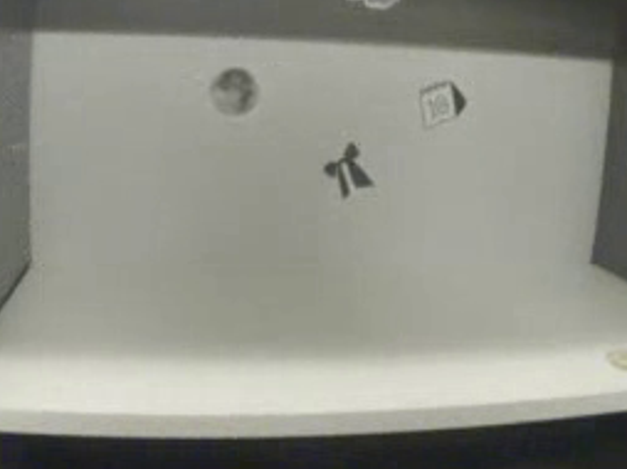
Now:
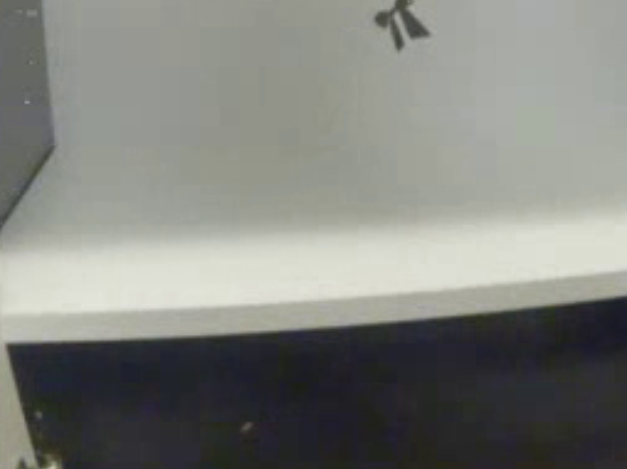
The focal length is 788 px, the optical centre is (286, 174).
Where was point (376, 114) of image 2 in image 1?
[320, 255]
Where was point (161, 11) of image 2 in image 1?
[135, 148]
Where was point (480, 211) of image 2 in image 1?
[397, 344]
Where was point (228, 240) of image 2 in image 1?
[178, 360]
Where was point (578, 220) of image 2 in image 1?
[481, 355]
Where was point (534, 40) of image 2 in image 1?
[468, 188]
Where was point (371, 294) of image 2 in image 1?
[292, 412]
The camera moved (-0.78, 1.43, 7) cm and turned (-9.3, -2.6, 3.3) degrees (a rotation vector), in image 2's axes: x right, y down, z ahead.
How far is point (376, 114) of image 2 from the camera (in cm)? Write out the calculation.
Match in image 1: (320, 255)
Lens distortion: too large to triangulate
Estimated depth: about 59.3 cm
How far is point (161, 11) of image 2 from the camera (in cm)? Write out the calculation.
Match in image 1: (135, 148)
Lens distortion: too large to triangulate
Estimated depth: about 55.0 cm
